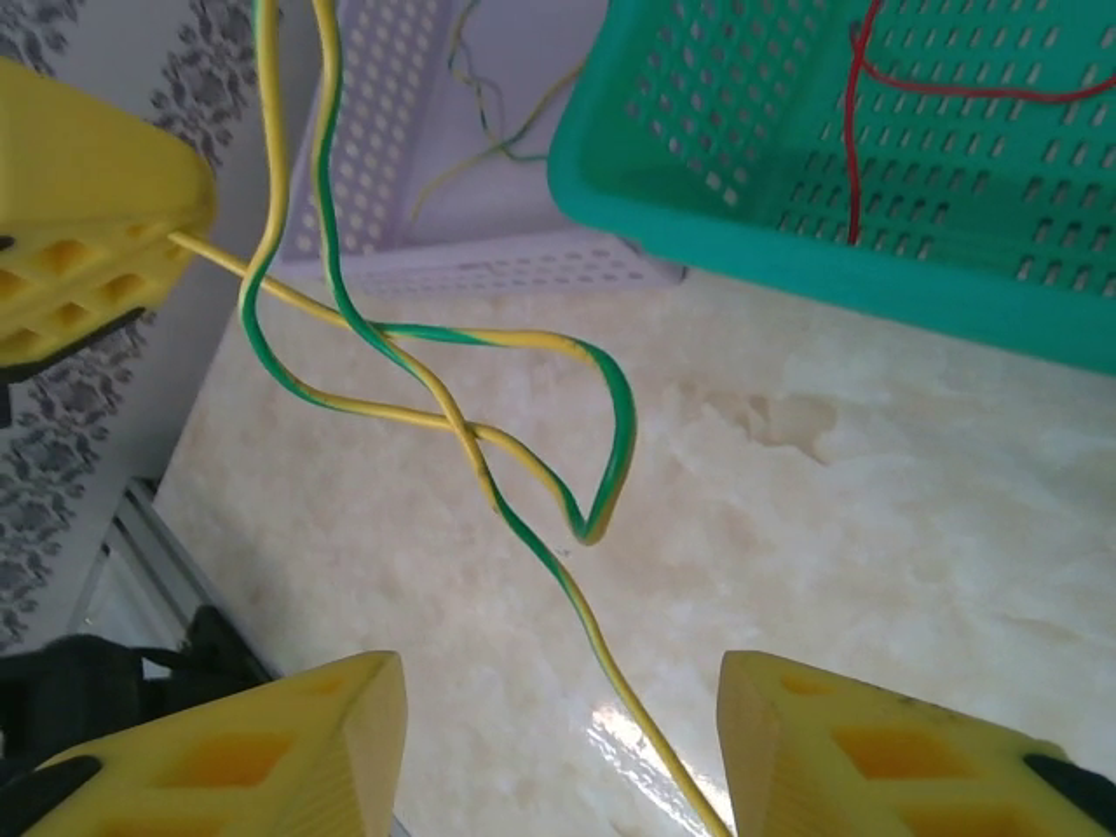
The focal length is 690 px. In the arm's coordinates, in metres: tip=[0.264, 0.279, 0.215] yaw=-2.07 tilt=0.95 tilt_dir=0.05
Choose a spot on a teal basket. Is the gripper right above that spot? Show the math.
Teal basket: pixel (700, 149)
Where the gripper would land: (892, 660)
Gap right in the image ≈ -0.035 m
Gap up in the image ≈ 0.208 m
Image right, in the arm's axes = (cos(yaw), sin(yaw)) = (cos(-2.07), sin(-2.07)) = (-0.479, -0.878)
Image up, in the arm's axes = (-sin(yaw), cos(yaw)) = (0.878, -0.479)
Move = gap right × image right + gap up × image up = -0.035 × (-0.479, -0.878) + 0.208 × (0.878, -0.479) = (0.199, -0.069) m
New position = tip + move = (0.264, 0.279) + (0.199, -0.069) = (0.463, 0.210) m
Distance to move = √(0.199² + (-0.069)²) = 0.211 m
Lined up (within 0.02 m)? 0.211 ≥ 0.02, so no
